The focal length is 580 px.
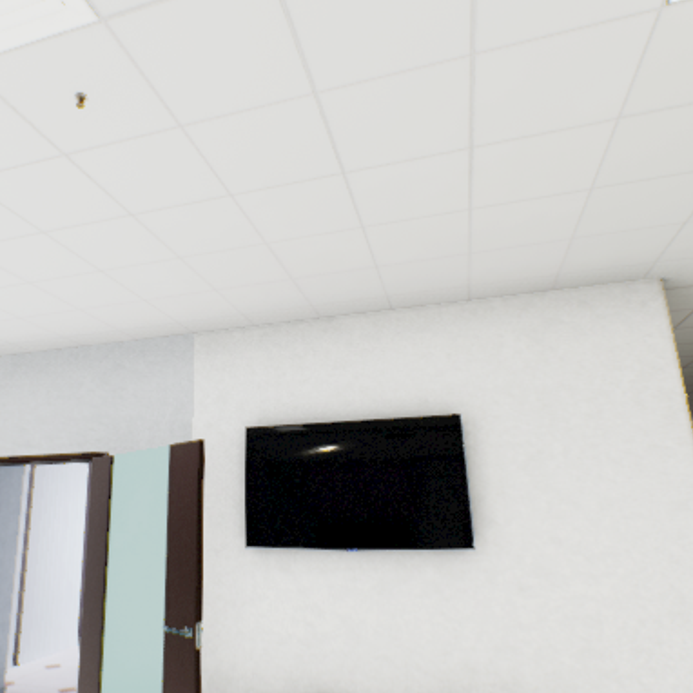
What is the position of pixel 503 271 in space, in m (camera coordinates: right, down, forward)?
(0.88, -0.44, 3.61)

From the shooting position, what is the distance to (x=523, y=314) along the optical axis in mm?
3970

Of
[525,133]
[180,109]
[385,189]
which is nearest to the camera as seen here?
[180,109]

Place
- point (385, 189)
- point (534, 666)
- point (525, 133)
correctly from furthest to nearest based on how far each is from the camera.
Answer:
point (534, 666), point (385, 189), point (525, 133)

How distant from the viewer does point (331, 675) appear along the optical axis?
3574 mm

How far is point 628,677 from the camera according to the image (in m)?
3.35

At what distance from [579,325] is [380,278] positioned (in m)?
1.30

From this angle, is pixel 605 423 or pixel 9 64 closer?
pixel 9 64

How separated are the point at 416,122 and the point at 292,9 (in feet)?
2.24

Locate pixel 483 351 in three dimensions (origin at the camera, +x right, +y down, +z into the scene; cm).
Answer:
(85, 3, 395)

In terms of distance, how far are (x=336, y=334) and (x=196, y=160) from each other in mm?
2066

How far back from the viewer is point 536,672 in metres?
3.42

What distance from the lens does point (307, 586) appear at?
373 cm

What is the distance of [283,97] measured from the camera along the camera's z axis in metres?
1.98

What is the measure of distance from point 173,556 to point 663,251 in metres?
3.24

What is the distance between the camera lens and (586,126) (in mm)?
2326

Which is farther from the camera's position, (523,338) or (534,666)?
(523,338)

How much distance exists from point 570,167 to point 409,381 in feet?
5.81

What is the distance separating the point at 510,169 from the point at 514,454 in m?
1.86

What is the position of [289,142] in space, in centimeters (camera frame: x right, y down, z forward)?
(-23, -78, 222)

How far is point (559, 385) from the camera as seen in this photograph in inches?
150

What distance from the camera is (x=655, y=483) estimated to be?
3.59 metres
